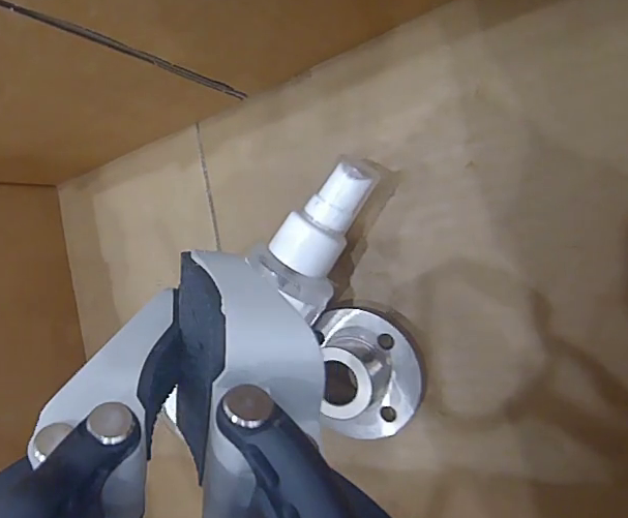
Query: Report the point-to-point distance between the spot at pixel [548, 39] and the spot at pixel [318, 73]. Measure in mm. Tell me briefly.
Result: Around 82 millimeters.
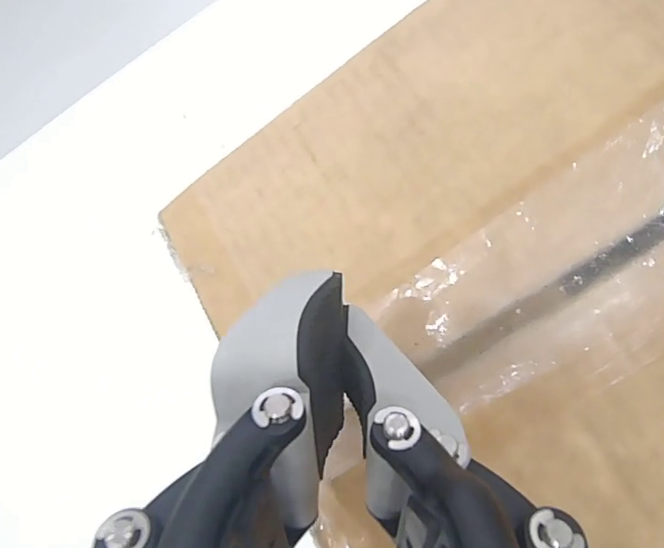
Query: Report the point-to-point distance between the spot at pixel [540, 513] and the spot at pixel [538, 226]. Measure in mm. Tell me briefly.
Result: Around 101 millimeters.
